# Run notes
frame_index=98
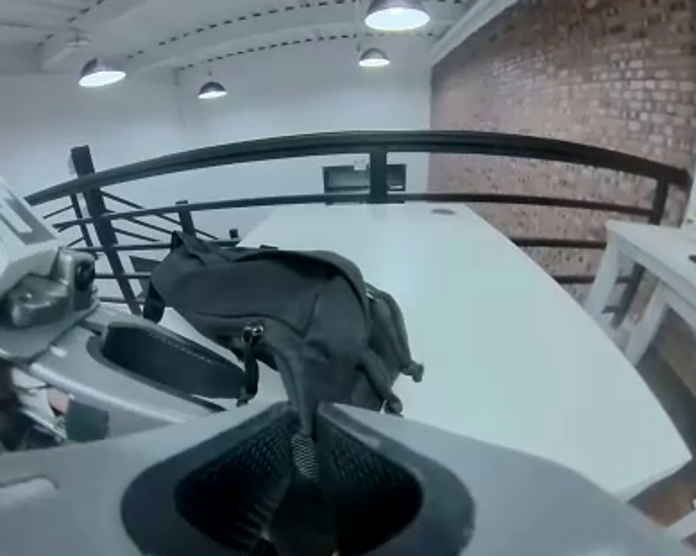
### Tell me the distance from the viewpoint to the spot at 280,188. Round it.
5.8 metres.

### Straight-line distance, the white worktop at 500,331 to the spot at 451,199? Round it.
0.8 metres.

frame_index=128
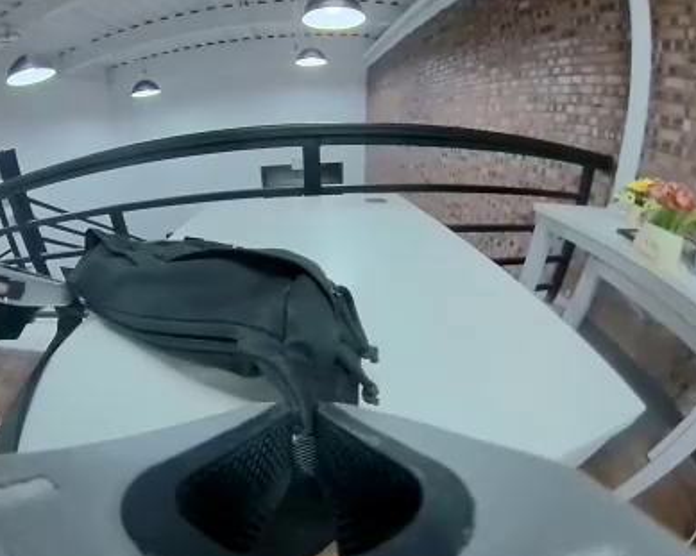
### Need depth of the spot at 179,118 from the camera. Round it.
4.4 metres.

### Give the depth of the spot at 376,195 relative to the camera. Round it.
0.8 metres.

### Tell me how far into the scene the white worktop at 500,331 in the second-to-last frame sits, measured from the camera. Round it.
0.3 metres.

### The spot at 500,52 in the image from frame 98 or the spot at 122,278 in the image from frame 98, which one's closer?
The spot at 122,278 in the image from frame 98.

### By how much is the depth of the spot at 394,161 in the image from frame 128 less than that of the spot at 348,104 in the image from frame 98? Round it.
0.8 metres.

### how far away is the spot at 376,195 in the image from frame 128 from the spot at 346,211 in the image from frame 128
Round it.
0.2 metres.

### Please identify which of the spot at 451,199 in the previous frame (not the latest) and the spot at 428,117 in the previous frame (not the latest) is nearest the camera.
The spot at 451,199 in the previous frame (not the latest).

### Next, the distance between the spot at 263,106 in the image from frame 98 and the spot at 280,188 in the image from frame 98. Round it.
1.8 metres.

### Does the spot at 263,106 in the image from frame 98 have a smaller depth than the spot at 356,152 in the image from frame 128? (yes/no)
Yes.

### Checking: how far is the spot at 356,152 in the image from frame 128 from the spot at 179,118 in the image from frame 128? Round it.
4.0 metres.

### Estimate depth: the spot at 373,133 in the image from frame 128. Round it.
0.9 metres.

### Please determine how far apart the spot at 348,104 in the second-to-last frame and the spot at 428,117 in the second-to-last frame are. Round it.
1.8 metres.

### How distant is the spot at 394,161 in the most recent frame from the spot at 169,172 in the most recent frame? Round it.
4.6 metres.

